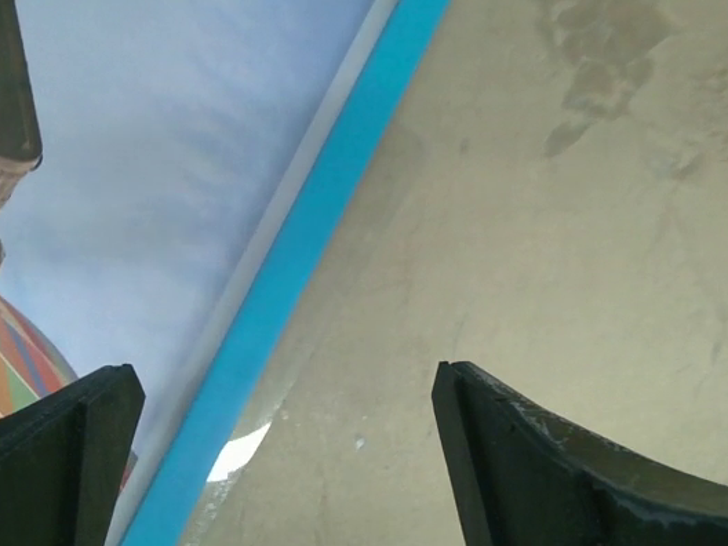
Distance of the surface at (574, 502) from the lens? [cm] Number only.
8.1
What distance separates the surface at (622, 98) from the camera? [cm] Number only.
34.6
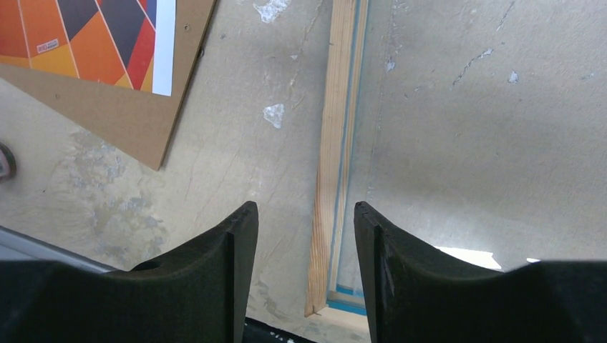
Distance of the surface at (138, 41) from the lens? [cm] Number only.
23.3
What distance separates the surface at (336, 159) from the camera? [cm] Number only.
20.6
